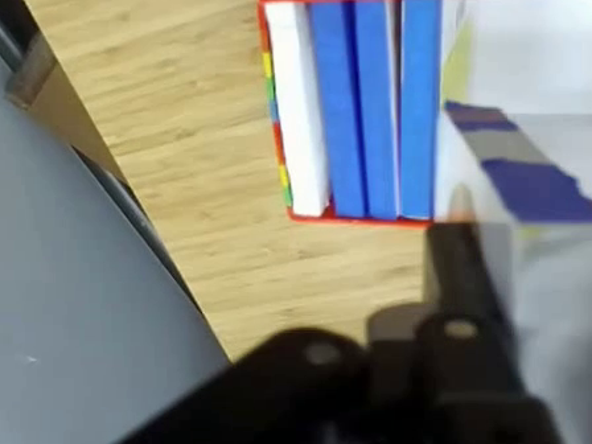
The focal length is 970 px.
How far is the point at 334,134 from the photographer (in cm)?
39.8

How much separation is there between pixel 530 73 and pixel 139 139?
21.7 cm

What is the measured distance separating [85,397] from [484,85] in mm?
930

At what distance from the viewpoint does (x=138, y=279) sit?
1452 mm

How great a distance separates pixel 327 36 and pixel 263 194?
18.5 cm

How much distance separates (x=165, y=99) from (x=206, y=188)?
0.059 m

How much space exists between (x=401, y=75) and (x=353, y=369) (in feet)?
0.906

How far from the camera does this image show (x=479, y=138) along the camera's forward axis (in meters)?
0.176

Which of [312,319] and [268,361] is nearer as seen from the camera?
[268,361]

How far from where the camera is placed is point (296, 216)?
425 mm

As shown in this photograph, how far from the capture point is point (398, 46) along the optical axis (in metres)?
0.373

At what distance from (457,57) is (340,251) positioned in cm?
17.1

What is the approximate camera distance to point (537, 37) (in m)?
0.448

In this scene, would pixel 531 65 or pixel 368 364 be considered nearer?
pixel 368 364

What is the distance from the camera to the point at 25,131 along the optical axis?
1.301 m

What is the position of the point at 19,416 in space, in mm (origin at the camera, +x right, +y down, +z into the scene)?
(-320, 225, 1155)

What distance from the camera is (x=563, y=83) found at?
0.458m

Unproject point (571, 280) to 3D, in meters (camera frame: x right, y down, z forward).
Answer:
(0.037, 0.008, 0.131)

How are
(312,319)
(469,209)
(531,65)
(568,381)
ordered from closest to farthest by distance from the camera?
1. (568,381)
2. (469,209)
3. (531,65)
4. (312,319)

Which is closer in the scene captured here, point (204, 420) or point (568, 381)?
point (204, 420)

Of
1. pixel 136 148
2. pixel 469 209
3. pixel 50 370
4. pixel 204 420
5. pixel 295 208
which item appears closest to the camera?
pixel 204 420

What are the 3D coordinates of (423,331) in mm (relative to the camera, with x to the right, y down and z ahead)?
(17, 14, 128)

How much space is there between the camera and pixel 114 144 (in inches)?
21.50
